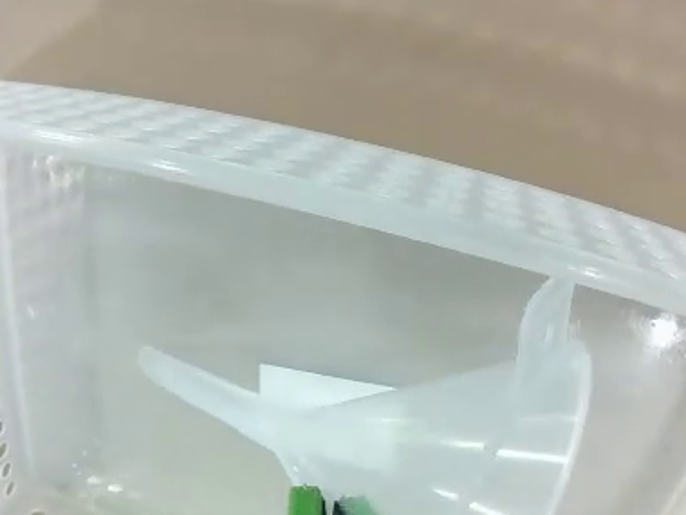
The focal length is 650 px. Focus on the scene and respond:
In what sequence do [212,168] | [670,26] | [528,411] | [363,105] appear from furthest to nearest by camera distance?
[528,411]
[363,105]
[670,26]
[212,168]

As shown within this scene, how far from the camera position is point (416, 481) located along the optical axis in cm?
20.2

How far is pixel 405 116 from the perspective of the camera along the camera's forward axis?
17.2 cm

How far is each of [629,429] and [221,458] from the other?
148 millimetres

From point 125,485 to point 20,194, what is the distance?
0.130 meters

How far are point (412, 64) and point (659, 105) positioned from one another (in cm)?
6.5

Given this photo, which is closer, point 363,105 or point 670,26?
point 670,26

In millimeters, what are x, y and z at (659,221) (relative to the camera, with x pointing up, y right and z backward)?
(12, 86, -164)

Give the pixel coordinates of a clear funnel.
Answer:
(470, 418)

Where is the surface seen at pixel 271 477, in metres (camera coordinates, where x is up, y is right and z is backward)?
(-0.082, -0.027, -0.234)

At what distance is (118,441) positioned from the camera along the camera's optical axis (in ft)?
0.814

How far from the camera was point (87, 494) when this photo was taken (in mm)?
268

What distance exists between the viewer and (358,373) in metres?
0.207

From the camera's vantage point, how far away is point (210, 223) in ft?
0.652

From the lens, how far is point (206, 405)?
217mm

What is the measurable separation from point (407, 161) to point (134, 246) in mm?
101

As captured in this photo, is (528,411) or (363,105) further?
(528,411)

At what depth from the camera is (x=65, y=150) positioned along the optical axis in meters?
0.119
